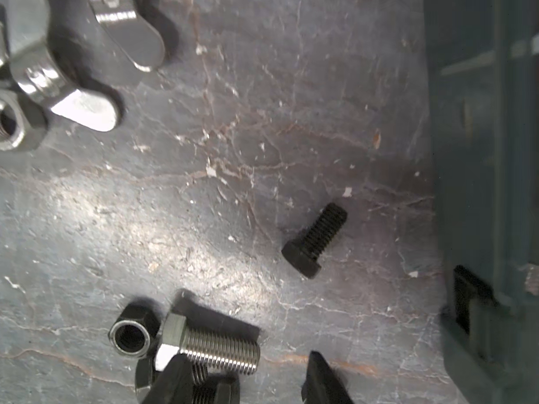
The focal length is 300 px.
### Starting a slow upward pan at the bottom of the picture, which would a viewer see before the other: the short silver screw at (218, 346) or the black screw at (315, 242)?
The short silver screw.

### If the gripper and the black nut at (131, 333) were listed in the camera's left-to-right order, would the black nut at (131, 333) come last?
No.

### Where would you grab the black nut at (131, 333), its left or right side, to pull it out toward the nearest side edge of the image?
Left.

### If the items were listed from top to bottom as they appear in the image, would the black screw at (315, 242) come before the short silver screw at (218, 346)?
Yes.

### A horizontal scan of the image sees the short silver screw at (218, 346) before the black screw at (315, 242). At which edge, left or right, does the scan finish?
Right.

